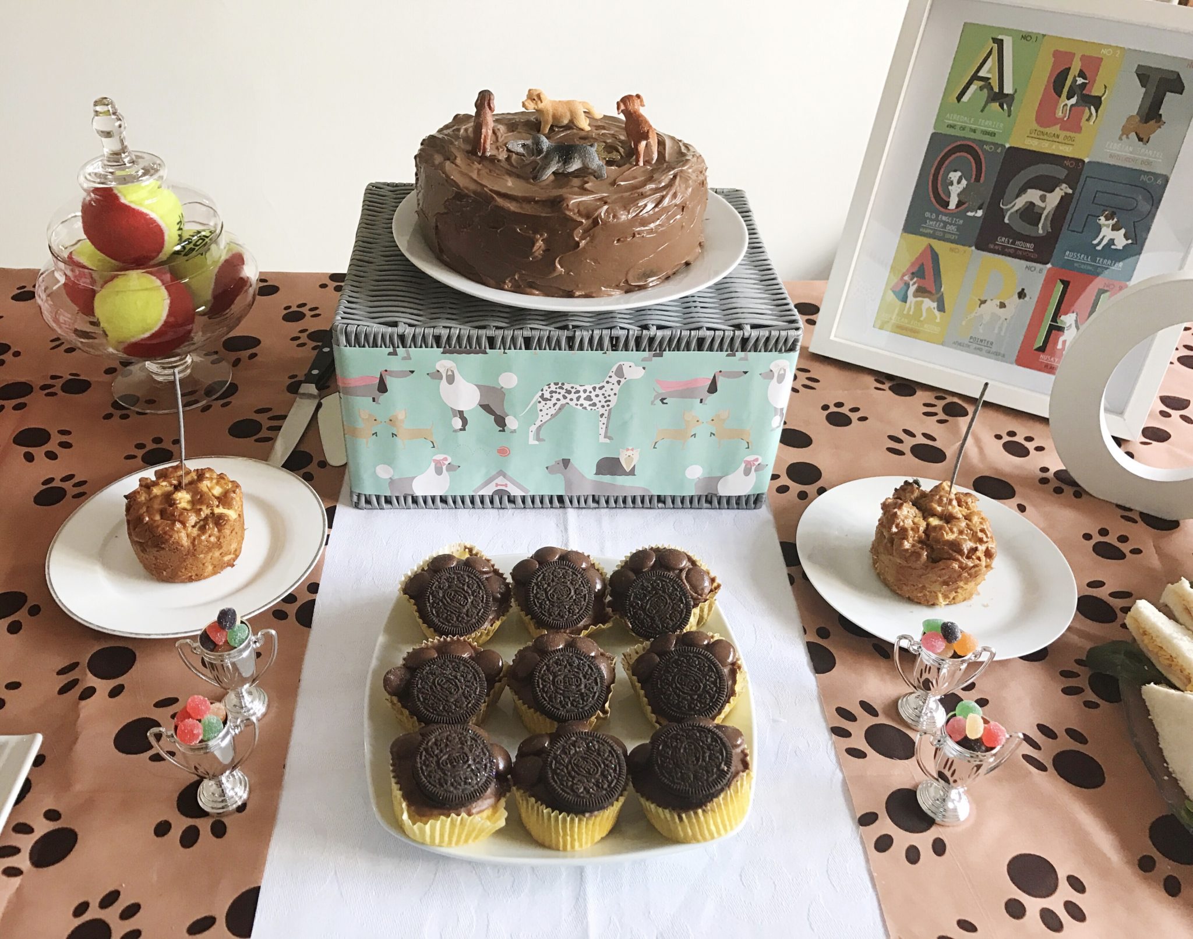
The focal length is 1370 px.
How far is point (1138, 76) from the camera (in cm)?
104.1
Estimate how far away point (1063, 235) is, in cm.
110.3
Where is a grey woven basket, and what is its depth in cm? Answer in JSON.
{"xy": [498, 326], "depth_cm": 97.1}
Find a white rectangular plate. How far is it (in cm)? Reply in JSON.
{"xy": [512, 734], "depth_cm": 85.7}
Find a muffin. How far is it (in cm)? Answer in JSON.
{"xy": [932, 544], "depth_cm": 93.2}
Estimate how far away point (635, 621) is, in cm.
89.0
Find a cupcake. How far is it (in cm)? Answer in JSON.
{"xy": [444, 684], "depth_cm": 82.9}
